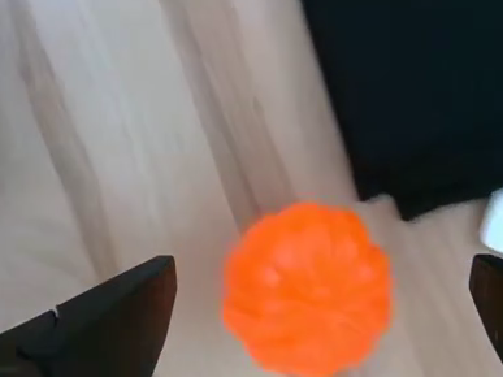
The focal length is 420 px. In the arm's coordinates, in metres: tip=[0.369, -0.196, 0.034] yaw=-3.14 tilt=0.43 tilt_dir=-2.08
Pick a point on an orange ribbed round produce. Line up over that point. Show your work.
Orange ribbed round produce: pixel (307, 304)
Where the gripper would land: (327, 277)
Gap right in the image ≈ -0.005 m
Gap up in the image ≈ -0.008 m
Image right, in the arm's axes = (cos(yaw), sin(yaw)) = (cos(-3.14), sin(-3.14)) = (-1.000, -0.002)
Image up, in the arm's axes = (-sin(yaw), cos(yaw)) = (0.002, -1.000)
Move = gap right × image right + gap up × image up = -0.005 × (-1.000, -0.002) + (-0.008) × (0.002, -1.000) = (0.005, 0.008) m
Goal = tip + move = (0.369, -0.196) + (0.005, 0.008) = (0.374, -0.188) m
Length of the move = √(0.005² + 0.008²) = 0.009 m
Lined up before moving (within 0.02 m)? 0.009 < 0.02, so yes
